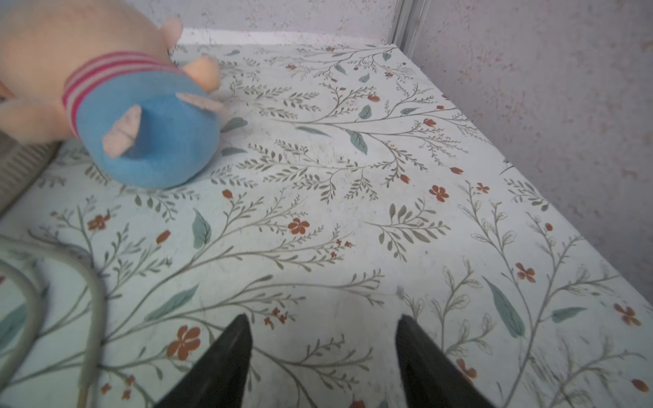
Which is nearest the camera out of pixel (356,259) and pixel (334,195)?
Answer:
pixel (356,259)
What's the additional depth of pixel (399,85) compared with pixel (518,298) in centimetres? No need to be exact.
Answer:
17
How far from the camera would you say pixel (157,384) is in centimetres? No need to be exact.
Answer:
11
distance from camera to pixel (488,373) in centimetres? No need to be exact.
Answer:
13
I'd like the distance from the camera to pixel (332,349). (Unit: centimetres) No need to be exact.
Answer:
13
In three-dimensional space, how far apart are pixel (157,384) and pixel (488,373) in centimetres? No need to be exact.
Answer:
17
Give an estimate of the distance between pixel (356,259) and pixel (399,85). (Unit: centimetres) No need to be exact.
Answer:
26
